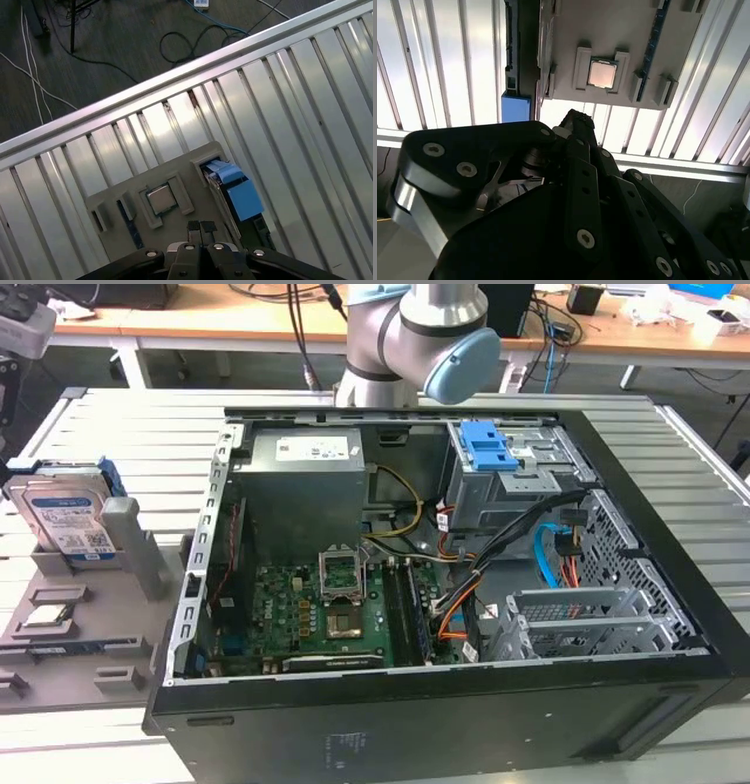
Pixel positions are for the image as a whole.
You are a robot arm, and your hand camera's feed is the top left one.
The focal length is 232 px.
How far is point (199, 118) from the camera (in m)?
0.34
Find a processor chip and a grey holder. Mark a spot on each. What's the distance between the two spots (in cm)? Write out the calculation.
Processor chip: at (161, 198), depth ≈ 31.4 cm
Grey holder: at (125, 189), depth ≈ 32.2 cm
Difference across the image ≈ 5.2 cm
Depth difference = 32.2 - 31.4 = 0.8 cm
Distance = sqrt(difference across the image^2 + depth difference^2) = sqrt(5.2^2 + 0.8^2) = 5.3 cm
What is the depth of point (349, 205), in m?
0.34
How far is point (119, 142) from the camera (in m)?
0.34
